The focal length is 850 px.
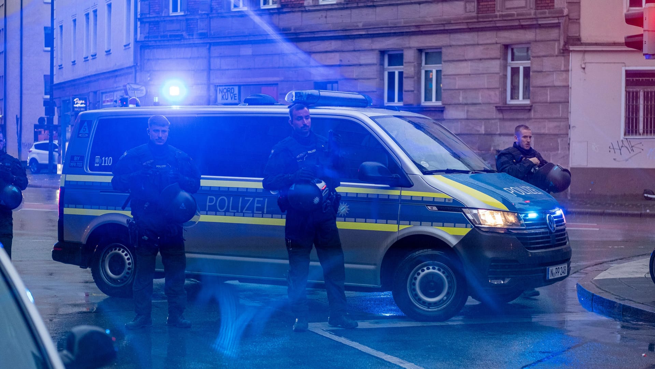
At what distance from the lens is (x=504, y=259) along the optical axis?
23.2 feet

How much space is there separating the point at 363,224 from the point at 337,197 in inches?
20.3

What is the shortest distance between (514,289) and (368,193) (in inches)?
59.0

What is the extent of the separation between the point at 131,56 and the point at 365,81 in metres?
11.3

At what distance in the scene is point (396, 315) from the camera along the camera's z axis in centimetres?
775

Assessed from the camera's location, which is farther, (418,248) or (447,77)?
(447,77)

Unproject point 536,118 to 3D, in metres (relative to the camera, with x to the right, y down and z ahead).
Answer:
(5.82, -1.84, 23.67)

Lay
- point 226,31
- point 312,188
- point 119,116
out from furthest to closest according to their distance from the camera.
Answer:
point 226,31, point 119,116, point 312,188

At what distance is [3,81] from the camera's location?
5775cm

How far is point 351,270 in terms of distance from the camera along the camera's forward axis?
7590mm

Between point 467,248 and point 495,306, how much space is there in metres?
1.28

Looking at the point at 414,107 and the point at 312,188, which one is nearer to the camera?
the point at 312,188

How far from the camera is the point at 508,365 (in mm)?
5953

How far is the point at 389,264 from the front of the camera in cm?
752

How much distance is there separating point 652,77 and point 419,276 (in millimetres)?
18222

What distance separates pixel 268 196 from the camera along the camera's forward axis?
26.0ft

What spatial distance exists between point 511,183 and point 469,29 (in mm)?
17266

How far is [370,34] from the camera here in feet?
84.4

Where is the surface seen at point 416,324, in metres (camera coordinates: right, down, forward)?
(0.76, 1.20, 7.32)

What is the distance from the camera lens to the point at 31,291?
8961 mm

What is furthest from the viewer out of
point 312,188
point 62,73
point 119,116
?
point 62,73

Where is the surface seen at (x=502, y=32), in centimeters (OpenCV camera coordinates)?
(492, -426, 2383)
